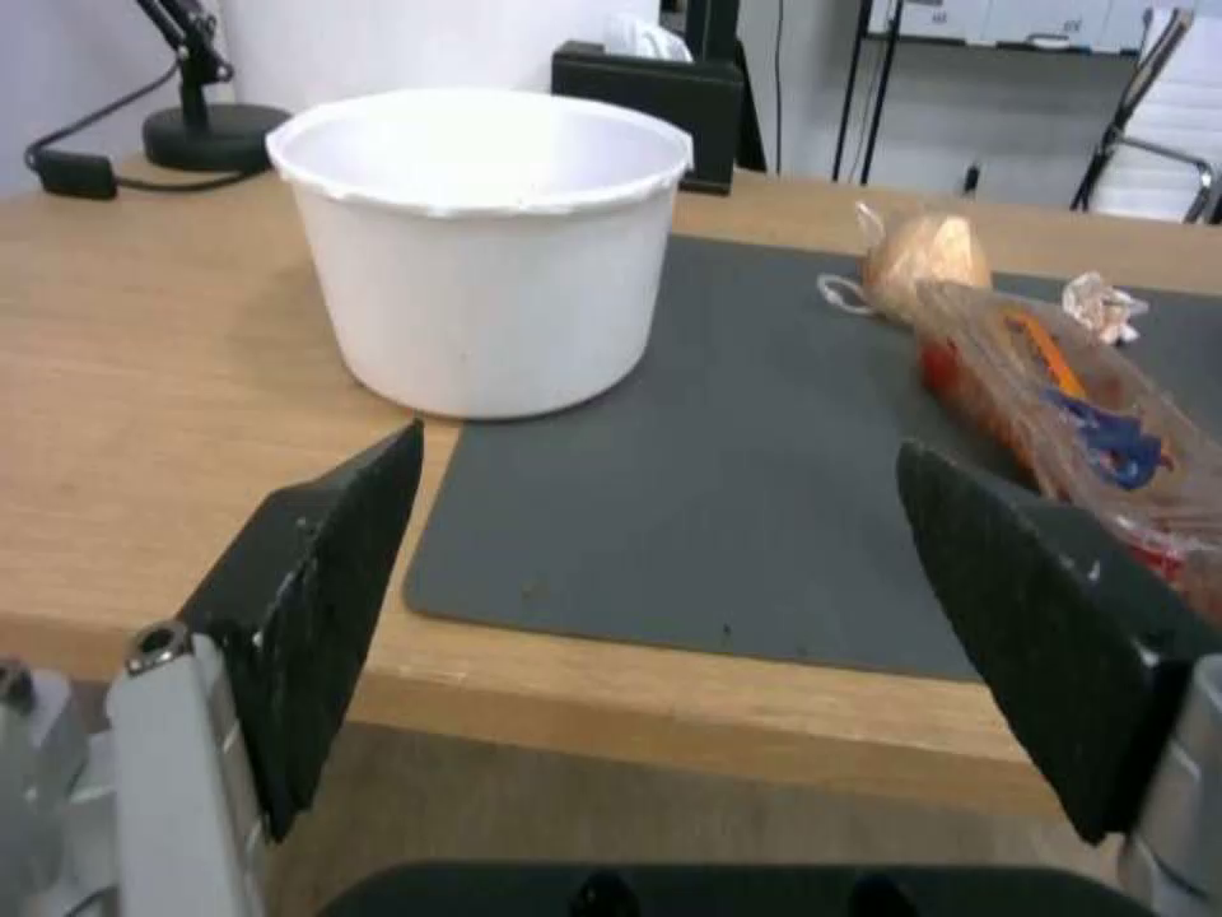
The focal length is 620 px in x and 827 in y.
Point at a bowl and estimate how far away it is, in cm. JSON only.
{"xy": [485, 242], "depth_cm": 26.2}
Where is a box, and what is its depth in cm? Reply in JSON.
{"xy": [1071, 419], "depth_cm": 29.2}
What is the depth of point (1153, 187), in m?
1.951
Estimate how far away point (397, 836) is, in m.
0.966
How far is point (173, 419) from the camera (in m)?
0.303
